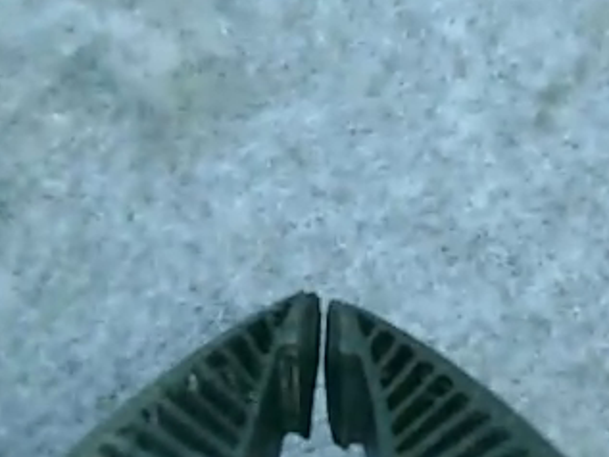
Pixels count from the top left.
### Tell me how far into the scene the spot at (586, 450) sits, measured from the camera.
I'd say 13.5 cm.

### From the camera's point of view, is the spot at (561, 350) more than 5.6 cm away? Write 1 for yes and 0 for no.
1

### Find the distance between the spot at (219, 200) and the camera.
14.7 cm.

### Of the spot at (102, 456) and the spot at (47, 216), which is a longer way from the camera?
Probably the spot at (47, 216).

### Please report the distance between the lens and the spot at (256, 100).
14.8 cm.

